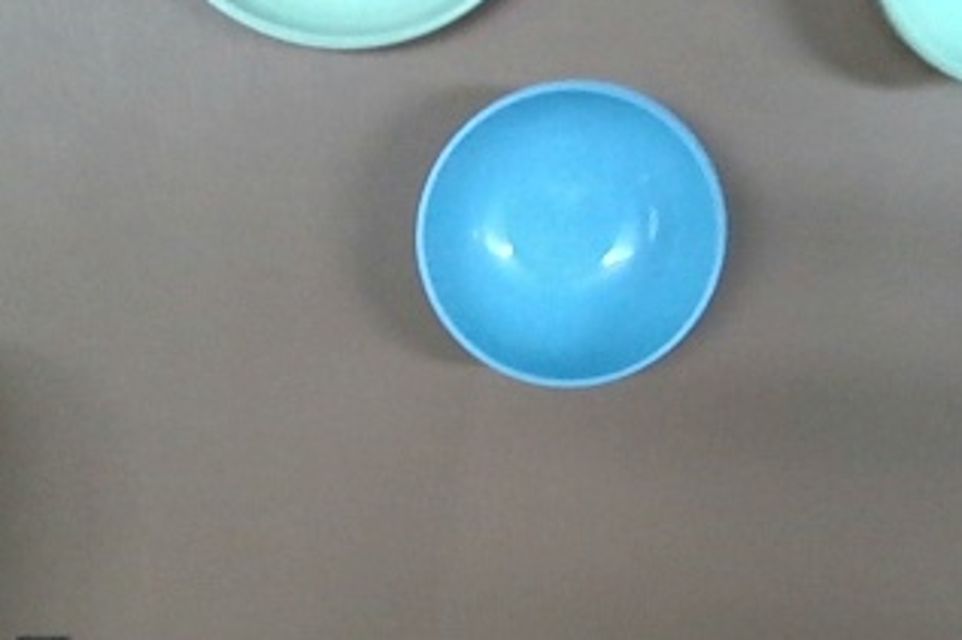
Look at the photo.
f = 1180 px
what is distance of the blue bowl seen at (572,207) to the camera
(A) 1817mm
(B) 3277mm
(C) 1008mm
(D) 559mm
D
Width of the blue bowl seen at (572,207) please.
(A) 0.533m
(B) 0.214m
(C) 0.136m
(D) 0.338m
C
